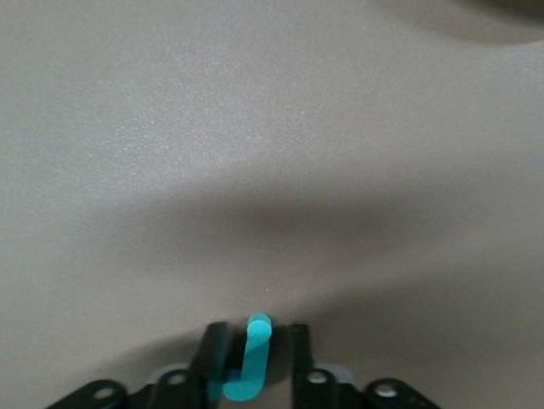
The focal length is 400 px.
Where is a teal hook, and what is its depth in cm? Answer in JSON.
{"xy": [244, 382], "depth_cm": 15.0}
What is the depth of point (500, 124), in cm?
15.8
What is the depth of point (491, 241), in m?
0.161
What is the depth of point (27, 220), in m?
0.148
